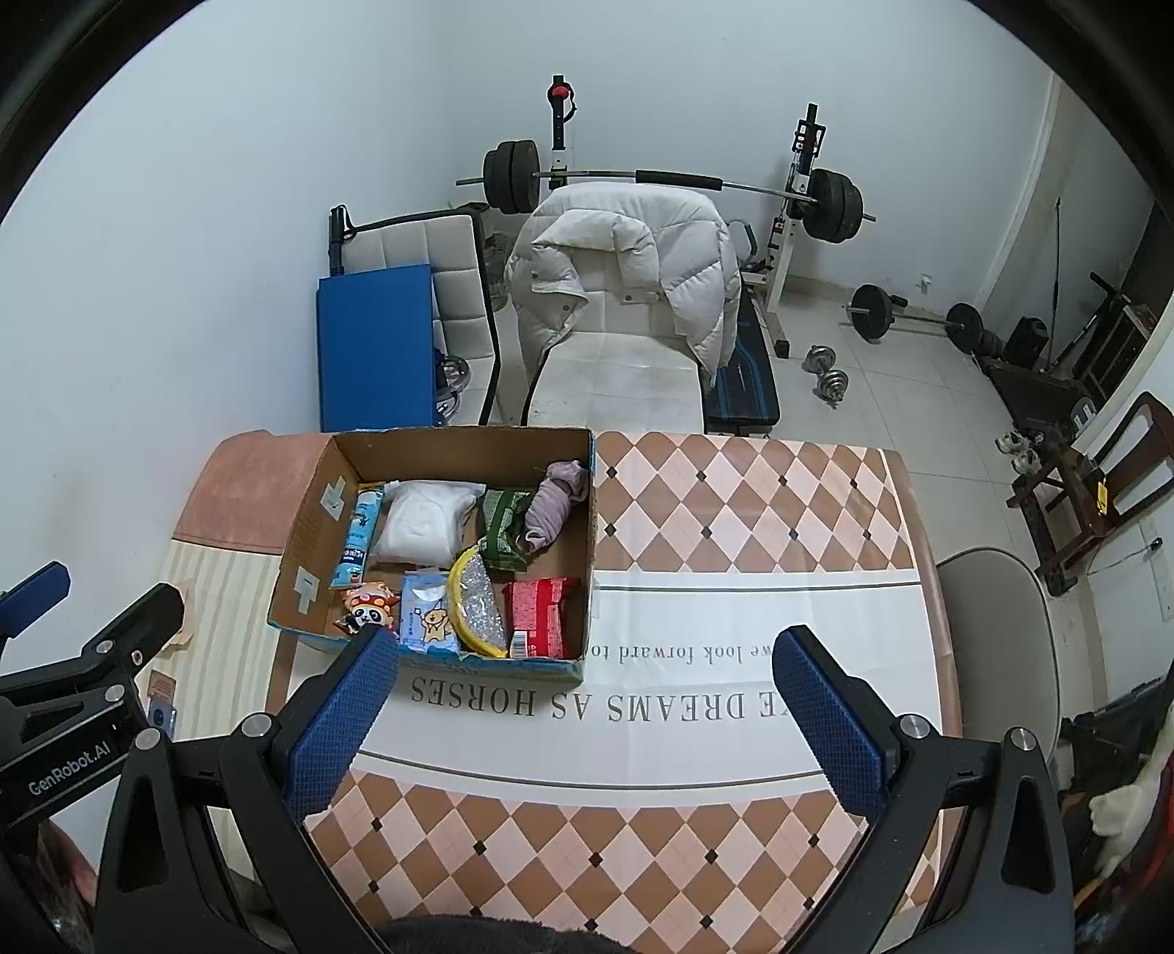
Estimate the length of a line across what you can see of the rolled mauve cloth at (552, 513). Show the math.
Real size ≈ 11.1 cm
Edge pixels: (533, 553), (577, 461)
Size in the image = √((577 - 533)² + (553 - 461)²) = 102 px
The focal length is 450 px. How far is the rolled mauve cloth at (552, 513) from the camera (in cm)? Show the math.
Depth = focal length · real size / size in the image = 450 · 11.1 / 102 = 49.0 cm
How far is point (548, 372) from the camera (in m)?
1.107
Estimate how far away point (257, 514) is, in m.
0.558
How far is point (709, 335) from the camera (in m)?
1.068
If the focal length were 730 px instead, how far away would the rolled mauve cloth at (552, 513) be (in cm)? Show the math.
Depth = focal length · real size / size in the image = 730 · 11.1 / 102 = 79.4 cm
